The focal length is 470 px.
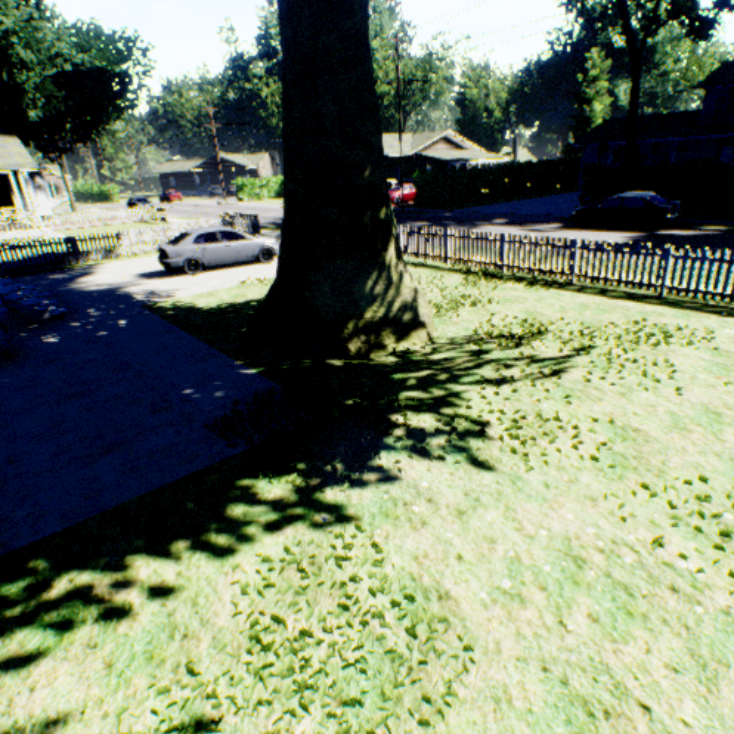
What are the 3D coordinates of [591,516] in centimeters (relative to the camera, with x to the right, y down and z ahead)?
(243, 161, 505)

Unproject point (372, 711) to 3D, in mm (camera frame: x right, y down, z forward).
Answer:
(45, 2471, 3410)

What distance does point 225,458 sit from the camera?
21.6 ft

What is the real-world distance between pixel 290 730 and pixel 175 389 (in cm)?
661

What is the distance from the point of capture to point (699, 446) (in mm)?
6065

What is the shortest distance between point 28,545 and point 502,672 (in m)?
5.01

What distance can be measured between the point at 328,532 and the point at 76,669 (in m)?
2.37

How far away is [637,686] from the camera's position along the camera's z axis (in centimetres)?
342

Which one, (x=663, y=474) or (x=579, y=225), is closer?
(x=663, y=474)

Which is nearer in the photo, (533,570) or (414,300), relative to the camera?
(533,570)

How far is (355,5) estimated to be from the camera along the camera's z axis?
26.1ft

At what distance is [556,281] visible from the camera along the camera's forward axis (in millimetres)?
14410

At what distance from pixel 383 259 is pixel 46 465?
660cm

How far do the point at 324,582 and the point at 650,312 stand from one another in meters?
10.4

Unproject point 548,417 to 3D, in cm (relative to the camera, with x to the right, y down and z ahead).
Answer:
(273, 75, 701)

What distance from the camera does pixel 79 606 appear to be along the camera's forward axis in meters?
4.46

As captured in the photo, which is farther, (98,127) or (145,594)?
(98,127)

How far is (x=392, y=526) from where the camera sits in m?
5.12

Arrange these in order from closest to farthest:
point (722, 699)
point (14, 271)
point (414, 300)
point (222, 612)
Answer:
point (722, 699), point (222, 612), point (414, 300), point (14, 271)

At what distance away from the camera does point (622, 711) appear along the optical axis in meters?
3.27

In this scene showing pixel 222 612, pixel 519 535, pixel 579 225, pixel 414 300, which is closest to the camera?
pixel 222 612

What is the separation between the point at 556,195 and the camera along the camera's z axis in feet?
147

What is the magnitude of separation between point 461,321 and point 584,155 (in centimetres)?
4502
